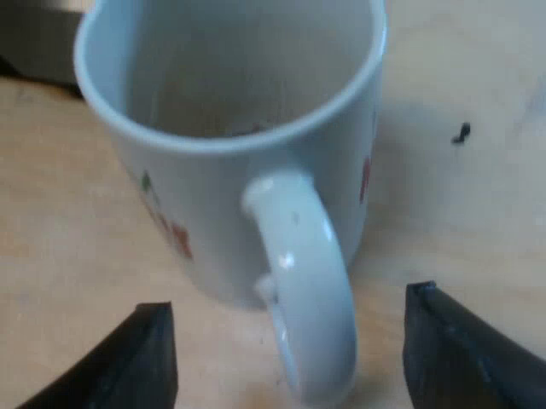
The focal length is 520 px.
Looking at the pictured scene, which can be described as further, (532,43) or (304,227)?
(532,43)

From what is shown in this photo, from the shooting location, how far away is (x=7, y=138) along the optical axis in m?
0.25

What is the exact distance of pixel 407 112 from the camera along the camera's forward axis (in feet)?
0.80

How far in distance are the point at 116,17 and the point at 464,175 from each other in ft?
0.49

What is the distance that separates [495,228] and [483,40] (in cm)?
11.0

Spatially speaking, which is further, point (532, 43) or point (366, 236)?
point (532, 43)

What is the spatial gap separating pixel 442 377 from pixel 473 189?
0.14 metres

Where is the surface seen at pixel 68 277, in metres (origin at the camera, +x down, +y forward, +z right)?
(0.025, 0.210, -0.085)

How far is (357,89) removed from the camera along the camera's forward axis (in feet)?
0.40

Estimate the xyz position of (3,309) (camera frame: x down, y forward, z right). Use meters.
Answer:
(0.037, 0.204, -0.107)

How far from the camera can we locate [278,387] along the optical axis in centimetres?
18.1

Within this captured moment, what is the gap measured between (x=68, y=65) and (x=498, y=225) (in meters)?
0.20

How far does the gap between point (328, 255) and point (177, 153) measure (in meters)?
0.04

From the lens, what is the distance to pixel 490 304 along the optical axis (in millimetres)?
192

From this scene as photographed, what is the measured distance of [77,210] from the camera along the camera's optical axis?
0.743 ft

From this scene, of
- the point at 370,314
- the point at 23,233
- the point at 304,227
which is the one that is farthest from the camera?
the point at 23,233

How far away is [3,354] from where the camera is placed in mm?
194

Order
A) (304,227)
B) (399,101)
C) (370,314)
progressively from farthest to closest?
1. (399,101)
2. (370,314)
3. (304,227)

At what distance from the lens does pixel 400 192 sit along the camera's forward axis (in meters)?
0.22

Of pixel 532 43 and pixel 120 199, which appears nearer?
pixel 120 199

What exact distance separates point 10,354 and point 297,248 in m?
0.14

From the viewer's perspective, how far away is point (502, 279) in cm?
19.7

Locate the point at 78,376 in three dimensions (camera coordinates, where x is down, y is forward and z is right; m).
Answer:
(0.026, 0.085, -0.033)
